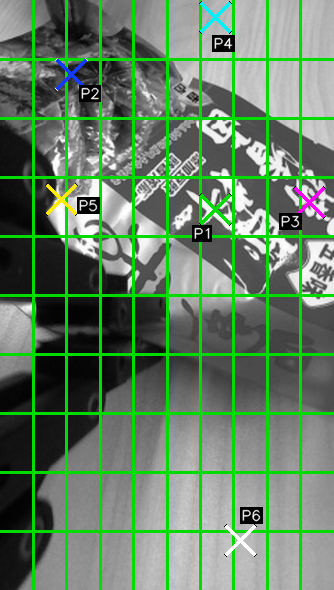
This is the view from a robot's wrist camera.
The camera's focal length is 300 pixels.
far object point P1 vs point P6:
point P1
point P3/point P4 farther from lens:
point P4
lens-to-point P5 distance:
11.7 centimeters
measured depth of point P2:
14.2 centimeters
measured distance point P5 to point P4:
19.1 centimeters
